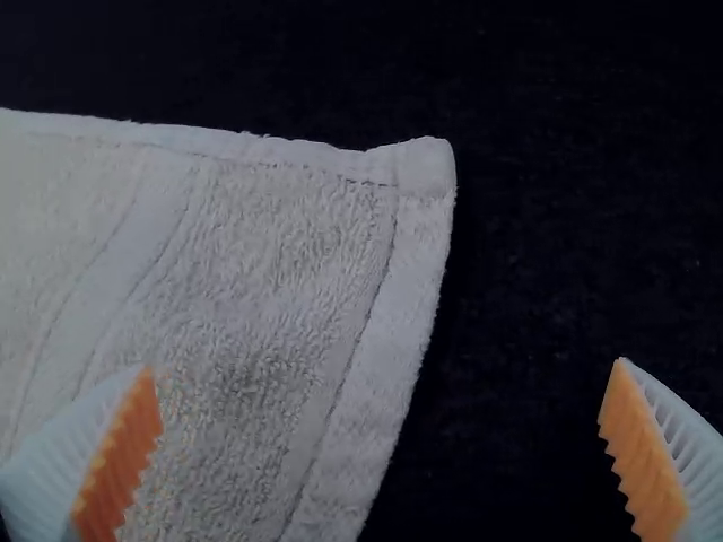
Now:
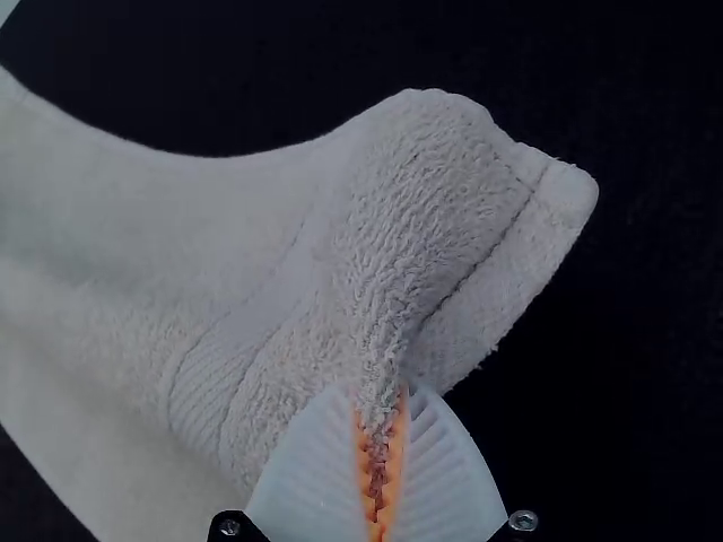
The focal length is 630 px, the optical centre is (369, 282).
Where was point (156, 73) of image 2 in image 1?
out of view
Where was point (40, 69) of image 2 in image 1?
out of view
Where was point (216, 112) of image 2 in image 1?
out of view
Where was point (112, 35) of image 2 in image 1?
out of view
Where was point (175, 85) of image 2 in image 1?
out of view
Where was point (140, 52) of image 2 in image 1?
out of view
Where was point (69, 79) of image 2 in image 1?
out of view
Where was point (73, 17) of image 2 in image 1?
out of view
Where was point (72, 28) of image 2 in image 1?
out of view
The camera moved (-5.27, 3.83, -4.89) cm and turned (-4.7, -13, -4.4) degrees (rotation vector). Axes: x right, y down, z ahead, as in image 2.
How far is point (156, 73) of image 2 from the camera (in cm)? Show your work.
Match in image 1: out of view, so can't triangulate
Depth: about 29.7 cm
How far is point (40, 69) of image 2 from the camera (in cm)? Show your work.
Match in image 1: out of view, so can't triangulate
Depth: about 37.8 cm
